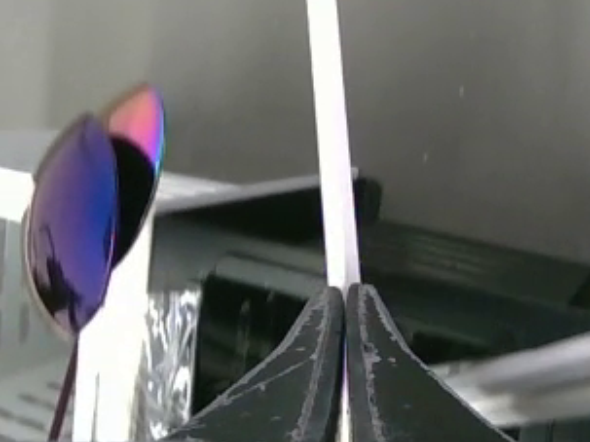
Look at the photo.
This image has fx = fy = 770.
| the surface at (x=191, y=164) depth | 32.9 centimeters |
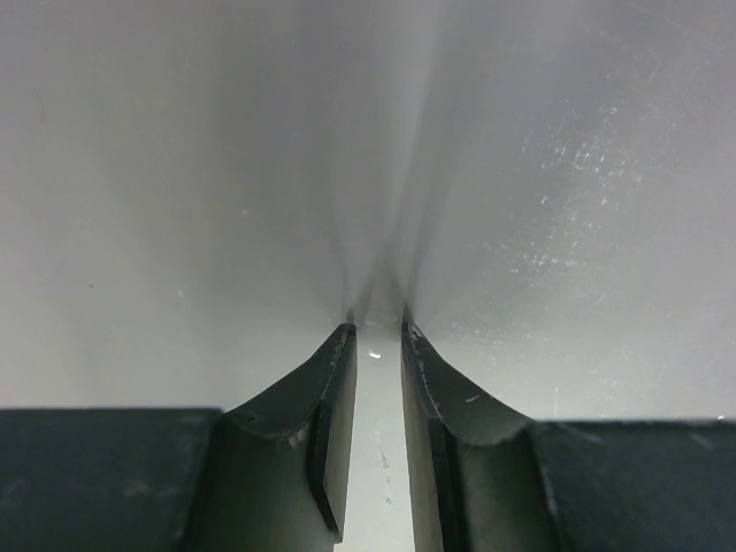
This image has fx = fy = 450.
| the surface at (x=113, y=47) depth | 10.7 centimeters |
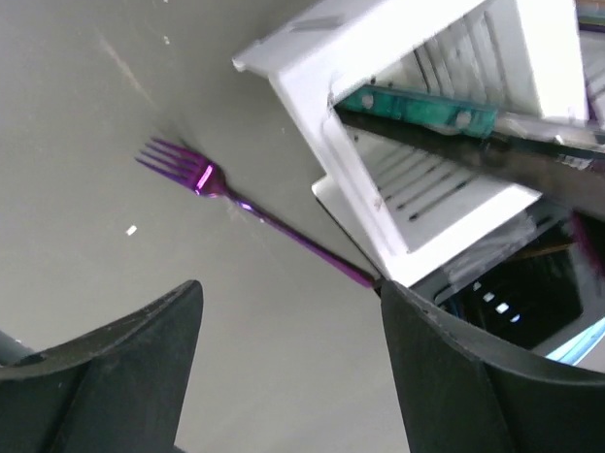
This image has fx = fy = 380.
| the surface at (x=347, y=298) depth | 33.6 centimeters |
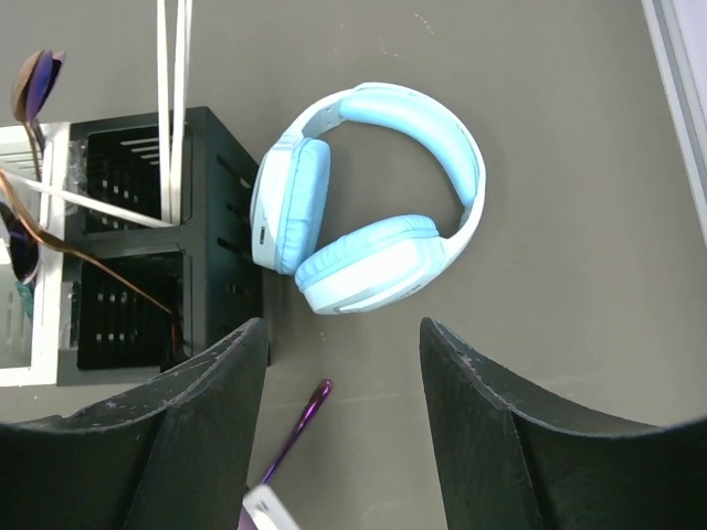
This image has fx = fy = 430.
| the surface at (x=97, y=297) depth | 30.2 centimeters |
